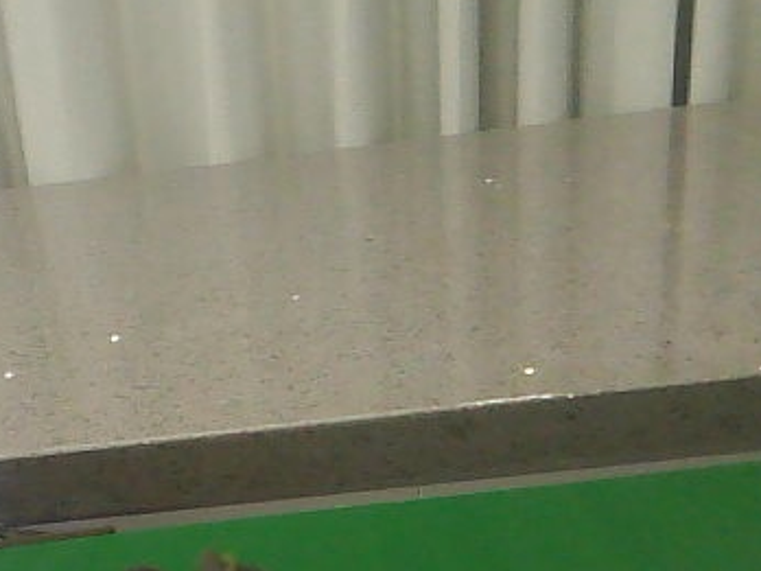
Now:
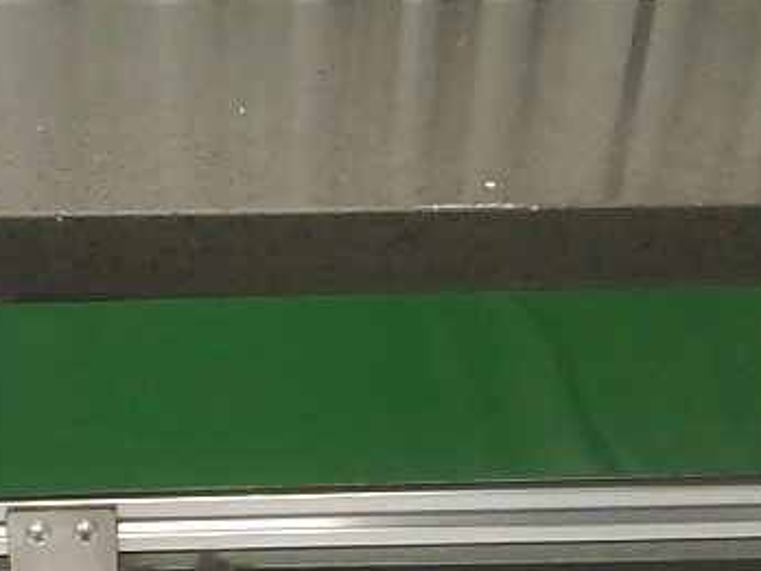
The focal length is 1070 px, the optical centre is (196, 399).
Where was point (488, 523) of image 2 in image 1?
out of view
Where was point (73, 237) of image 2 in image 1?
[156, 460]
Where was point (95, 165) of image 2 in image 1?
[169, 379]
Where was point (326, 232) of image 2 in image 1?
[383, 435]
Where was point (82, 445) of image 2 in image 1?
out of view
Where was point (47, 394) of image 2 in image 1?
out of view
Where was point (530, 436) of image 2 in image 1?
out of view
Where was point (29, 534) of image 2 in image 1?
out of view
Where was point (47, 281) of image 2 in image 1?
[136, 499]
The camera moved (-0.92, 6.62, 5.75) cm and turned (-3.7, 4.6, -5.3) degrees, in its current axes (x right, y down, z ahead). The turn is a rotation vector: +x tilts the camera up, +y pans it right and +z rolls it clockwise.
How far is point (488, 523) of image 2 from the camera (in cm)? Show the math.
In image 1: out of view, so can't triangulate
Depth by eye ≈ 33.8 cm
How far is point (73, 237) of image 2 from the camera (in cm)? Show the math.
In image 1: (156, 460)
Lens distortion: small
Corrected for the turn = (156, 460) rotated by (3.7, -4.6, 5.3) degrees = (67, 383)
Shift in y = 383 - 237 = 146 px
Pixels from centre = 383 - 399 = -16 px
Depth = (focal length × move down - pixels from centre × move ahead) / shift = (1070 × 6.62 - (-16) × 5.75) / 146 = (7083.4 - (-92)) / 146 = 7175.4 / 146 = 49.1 cm
